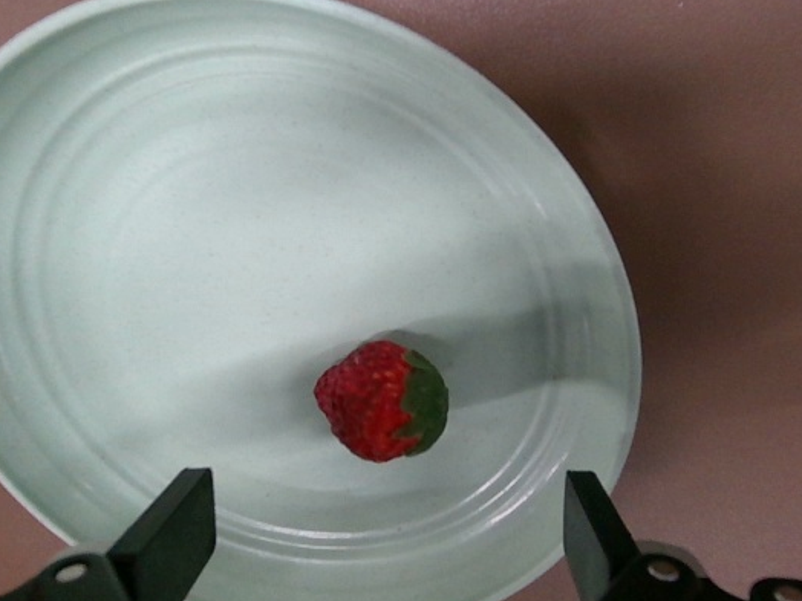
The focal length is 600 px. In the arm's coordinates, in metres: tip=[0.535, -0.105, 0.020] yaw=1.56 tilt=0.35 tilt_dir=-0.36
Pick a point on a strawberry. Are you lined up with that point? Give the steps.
Strawberry: at (381, 398)
Where the gripper would land: (405, 425)
Gap right in the picture ≈ -0.001 m
Gap up in the picture ≈ 0.029 m
Picture right, in the arm's axes = (cos(yaw), sin(yaw)) = (cos(1.56), sin(1.56)) = (0.011, 1.000)
Picture up, in the arm's axes = (-sin(yaw), cos(yaw)) = (-1.000, 0.011)
Move = gap right × picture right + gap up × picture up = -0.001 × (0.011, 1.000) + 0.029 × (-1.000, 0.011) = (-0.029, -0.001) m
Target = tip + move = (0.535, -0.105) + (-0.029, -0.001) = (0.506, -0.106) m
Distance to move = √((-0.029)² + (-0.001)²) = 0.029 m
Lined up (within 0.02 m)? 0.029 ≥ 0.02, so no
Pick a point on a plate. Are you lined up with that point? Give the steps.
Plate: at (207, 187)
Where the gripper would land: (405, 425)
Gap right in the picture ≈ -0.053 m
Gap up in the picture ≈ 0.076 m
Picture right, in the arm's axes = (cos(yaw), sin(yaw)) = (cos(1.56), sin(1.56)) = (0.011, 1.000)
Picture up, in the arm's axes = (-sin(yaw), cos(yaw)) = (-1.000, 0.011)
Move = gap right × picture right + gap up × picture up = -0.053 × (0.011, 1.000) + 0.076 × (-1.000, 0.011) = (-0.077, -0.052) m
Target = tip + move = (0.535, -0.105) + (-0.077, -0.052) = (0.458, -0.157) m
Distance to move = √((-0.077)² + (-0.052)²) = 0.093 m
Lined up (within 0.02 m)? 0.093 ≥ 0.02, so no
